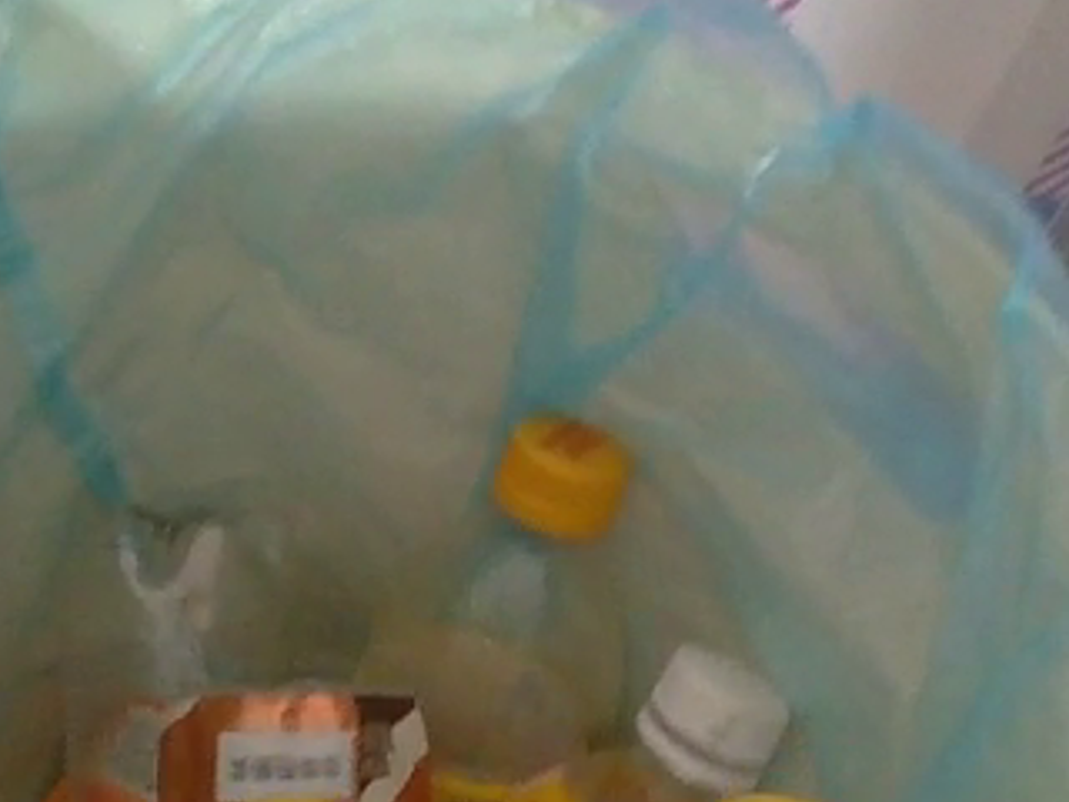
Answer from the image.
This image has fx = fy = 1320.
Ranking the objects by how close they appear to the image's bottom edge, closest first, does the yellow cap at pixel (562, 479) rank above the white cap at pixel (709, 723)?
no

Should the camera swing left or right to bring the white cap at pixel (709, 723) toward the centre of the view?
right

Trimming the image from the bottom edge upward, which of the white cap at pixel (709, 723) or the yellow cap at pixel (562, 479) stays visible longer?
the yellow cap

